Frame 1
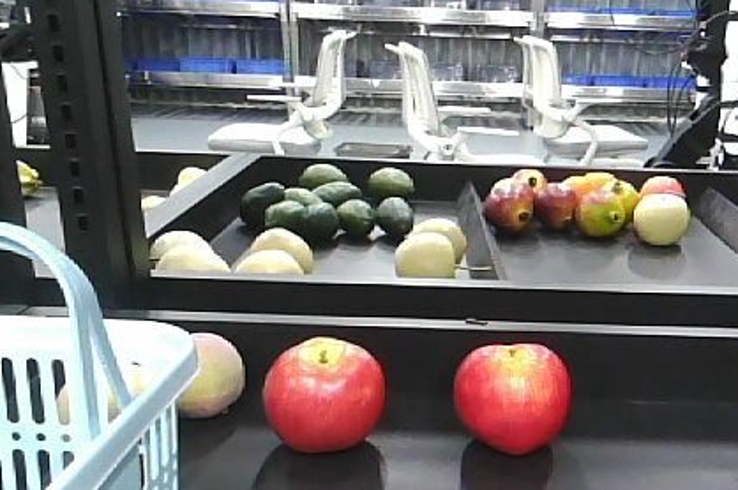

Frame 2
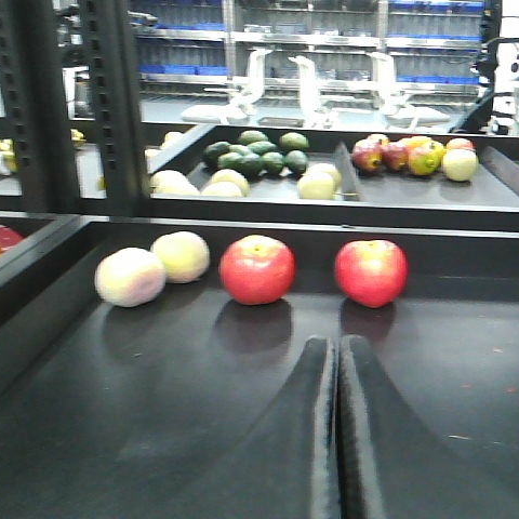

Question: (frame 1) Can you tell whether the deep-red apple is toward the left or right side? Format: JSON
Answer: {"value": "right"}

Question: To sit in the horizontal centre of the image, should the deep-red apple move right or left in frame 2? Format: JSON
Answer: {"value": "left"}

